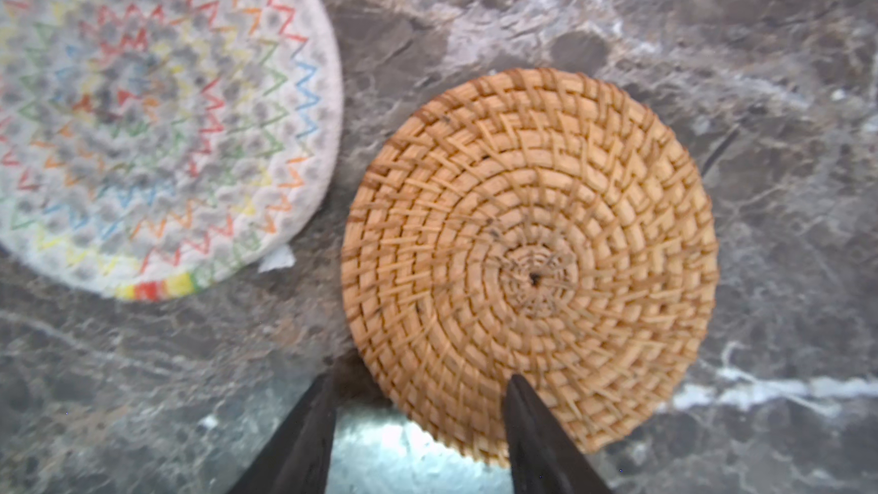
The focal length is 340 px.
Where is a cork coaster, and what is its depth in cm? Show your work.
Pixel: (529, 250)
Endpoints: (343, 290), (715, 238)
Apparent size = √((715 − 343)² + (290 − 238)²) = 376 px
Actual size ≈ 10.6 cm
Distance from the camera = focal length × actual size / apparent size = 340 × 10.6 / 376 = 9.6 cm
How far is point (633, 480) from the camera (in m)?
0.105
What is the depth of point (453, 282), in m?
0.096
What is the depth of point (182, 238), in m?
0.093
